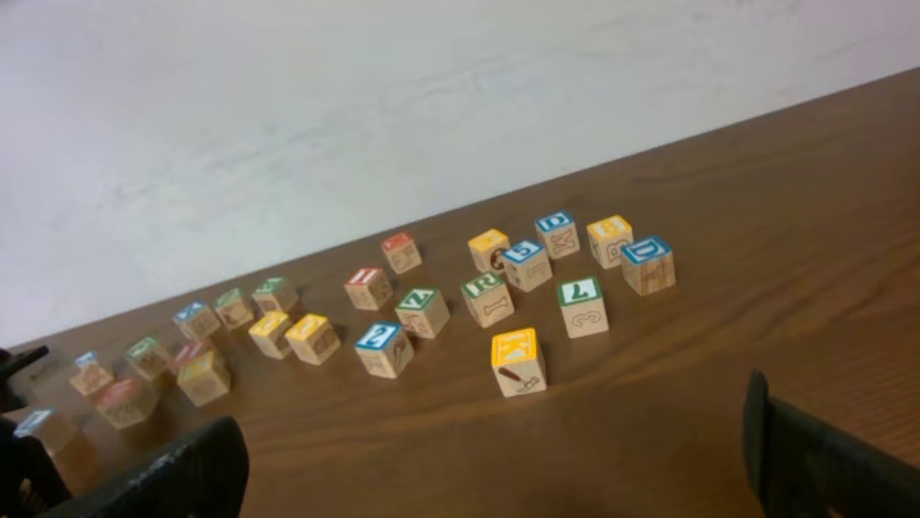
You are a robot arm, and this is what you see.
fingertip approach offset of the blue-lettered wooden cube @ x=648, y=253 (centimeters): 27.3
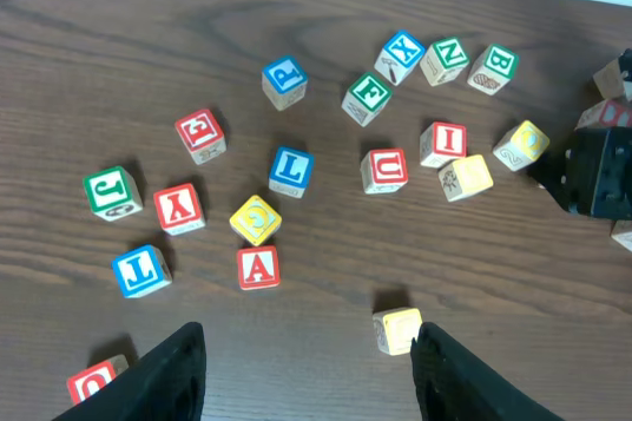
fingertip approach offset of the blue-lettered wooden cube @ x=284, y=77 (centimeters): 27.3
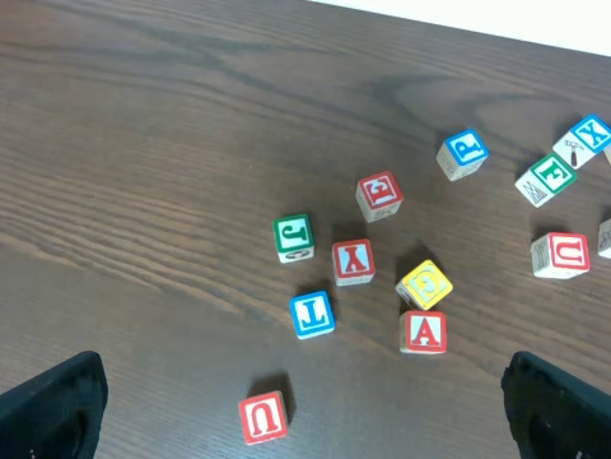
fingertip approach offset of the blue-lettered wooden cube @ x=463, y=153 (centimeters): 28.3
